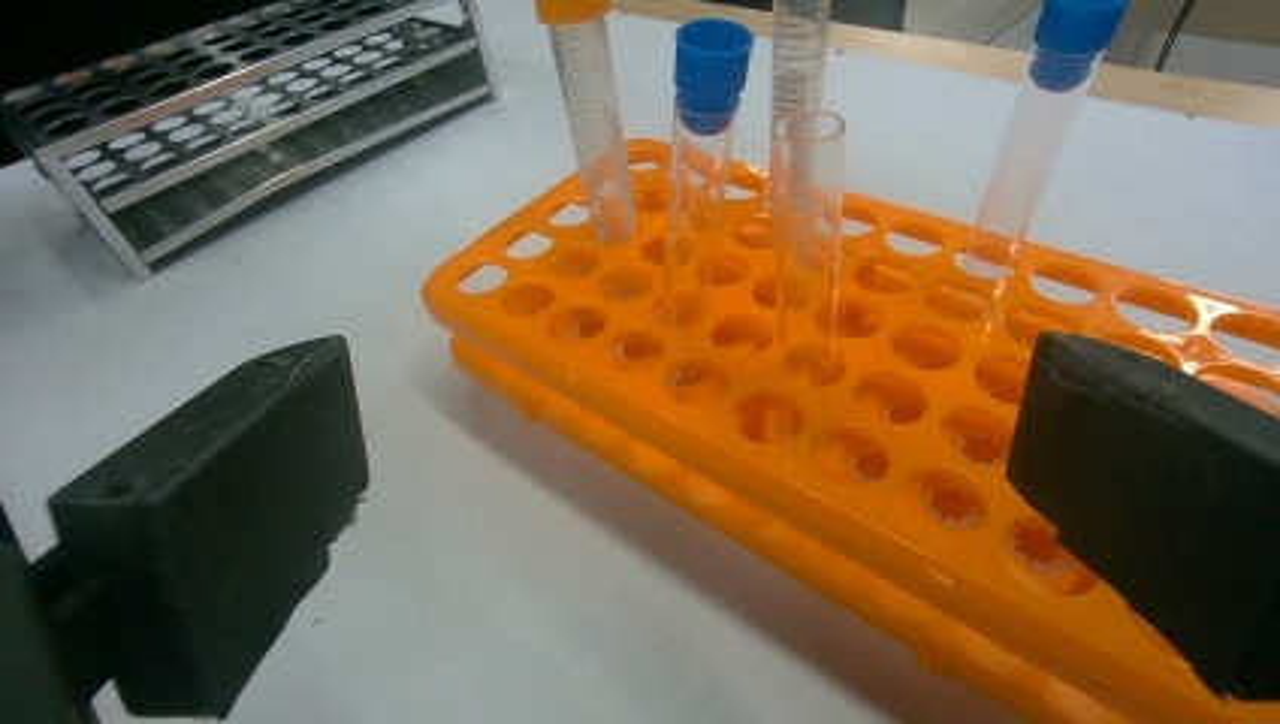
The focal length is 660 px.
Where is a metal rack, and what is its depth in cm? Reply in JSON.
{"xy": [188, 88], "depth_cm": 32.0}
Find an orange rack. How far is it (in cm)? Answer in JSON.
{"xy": [828, 454], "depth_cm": 16.2}
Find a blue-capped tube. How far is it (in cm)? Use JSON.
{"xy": [713, 40], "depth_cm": 13.8}
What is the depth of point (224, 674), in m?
0.062
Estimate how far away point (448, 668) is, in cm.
18.0
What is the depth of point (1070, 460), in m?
0.076
